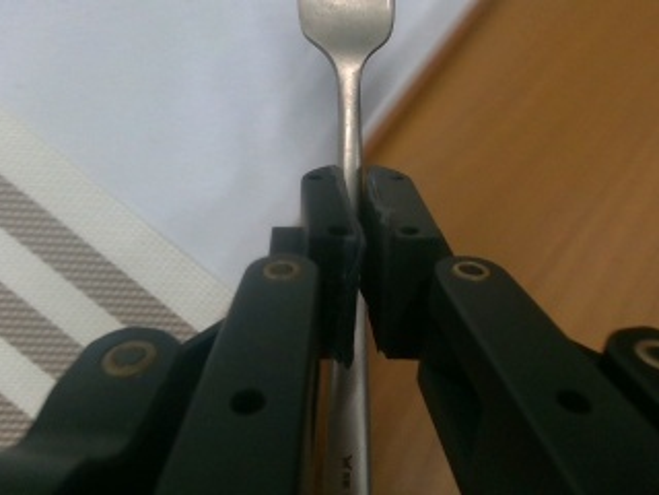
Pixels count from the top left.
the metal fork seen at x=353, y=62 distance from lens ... 11.3cm
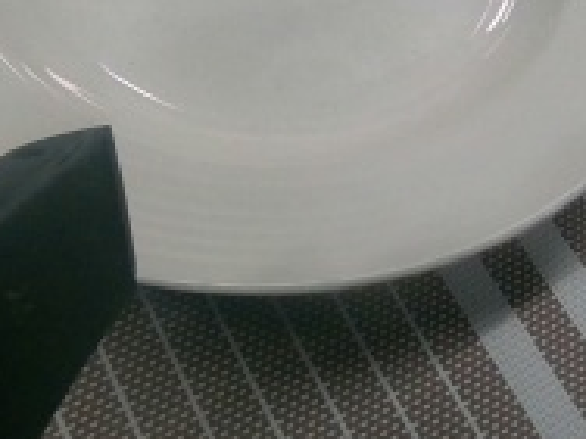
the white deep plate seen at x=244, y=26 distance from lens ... 18.5cm
